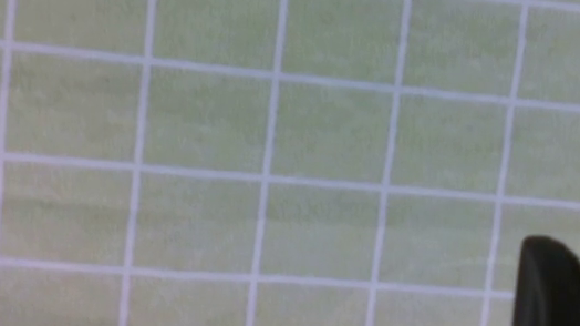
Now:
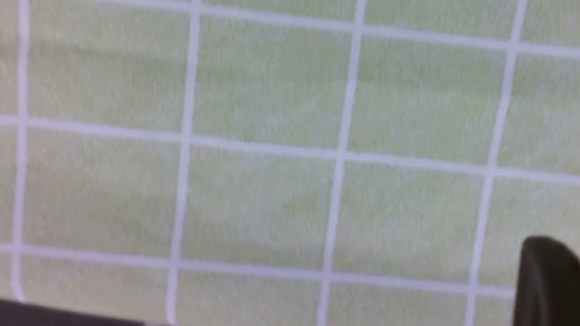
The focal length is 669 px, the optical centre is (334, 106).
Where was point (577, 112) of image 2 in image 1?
[436, 237]
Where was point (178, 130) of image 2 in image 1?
[121, 263]
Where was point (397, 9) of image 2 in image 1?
[295, 163]
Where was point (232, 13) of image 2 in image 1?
[166, 170]
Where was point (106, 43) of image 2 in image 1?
[65, 197]
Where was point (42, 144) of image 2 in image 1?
[9, 280]
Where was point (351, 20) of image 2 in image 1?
[260, 172]
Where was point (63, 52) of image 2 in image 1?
[29, 206]
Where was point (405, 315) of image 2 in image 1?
out of view
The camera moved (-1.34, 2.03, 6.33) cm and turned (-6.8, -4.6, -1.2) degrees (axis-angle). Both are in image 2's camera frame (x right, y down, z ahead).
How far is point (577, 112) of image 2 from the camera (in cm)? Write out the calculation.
In image 1: (436, 237)
Lens distortion: small
Corrected for the turn = (436, 237) rotated by (6.8, 4.6, 1.2) degrees = (488, 160)
Parallax in x = 488 - 577 = -89 px
Pixels from centre = 488 - 334 = 154 px
Depth = (focal length · move right - pixels from centre · move ahead) / parallax = (669 · (-1.34) - 154 · 6.33) / (-89) = (-896.46 - 974.82) / (-89) = -1871.28 / (-89) = 21.0 cm
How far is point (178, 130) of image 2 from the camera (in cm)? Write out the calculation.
In image 1: (121, 263)
Lens distortion: small
Corrected for the turn = (121, 263) rotated by (6.8, 4.6, 1.2) degrees = (180, 175)
Parallax in y = 175 - 130 = 45 px
Pixels from centre = 175 - 106 = 69 px
Depth = (focal length · move down - pixels from centre · move ahead) / parallax = (669 · 2.03 - 69 · 6.33) / 45 = (1358.07 - 436.77) / 45 = 921.3 / 45 = 20.5 cm
